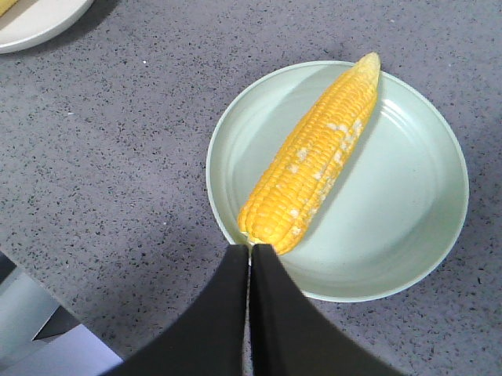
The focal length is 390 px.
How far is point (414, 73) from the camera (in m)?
0.349
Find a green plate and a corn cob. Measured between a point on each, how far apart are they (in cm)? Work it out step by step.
Green plate: at (408, 196), depth ≈ 30.3 cm
Corn cob: at (314, 157), depth ≈ 24.7 cm
Offset across the image ≈ 8.7 cm
Depth offset = 30.3 − 24.7 = 5.6 cm
Straight-line distance = √(offset across the image² + depth offset²) = √(8.7² + 5.6²) = 10.3 cm
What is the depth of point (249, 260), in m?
0.105
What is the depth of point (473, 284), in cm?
27.5
